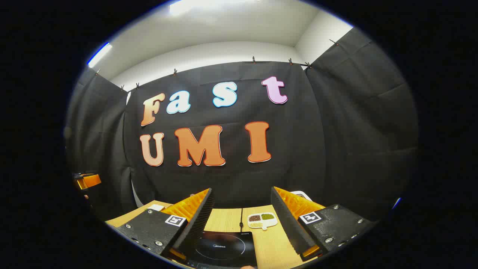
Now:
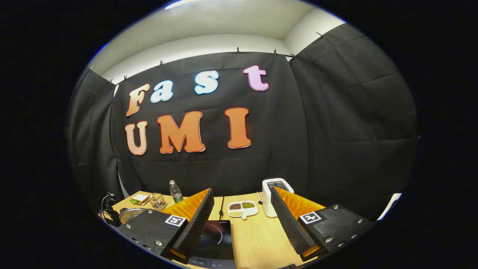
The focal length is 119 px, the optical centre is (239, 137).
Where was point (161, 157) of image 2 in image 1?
[179, 169]
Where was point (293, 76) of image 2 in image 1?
[310, 87]
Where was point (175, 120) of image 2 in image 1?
[194, 133]
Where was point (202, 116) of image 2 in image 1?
[222, 130]
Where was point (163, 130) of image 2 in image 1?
[181, 143]
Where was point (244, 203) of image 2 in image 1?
[263, 214]
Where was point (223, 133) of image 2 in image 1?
[244, 148]
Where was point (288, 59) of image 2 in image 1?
[303, 68]
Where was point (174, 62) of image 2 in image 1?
[189, 71]
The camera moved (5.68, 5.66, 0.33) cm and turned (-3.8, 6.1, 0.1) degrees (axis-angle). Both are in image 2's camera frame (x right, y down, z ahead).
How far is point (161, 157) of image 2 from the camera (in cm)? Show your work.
Match in image 1: (179, 169)
Lens distortion: too large to triangulate
Depth ≈ 77.9 cm
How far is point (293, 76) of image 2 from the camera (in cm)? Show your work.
Match in image 1: (310, 87)
Lens distortion: too large to triangulate
Depth ≈ 91.4 cm
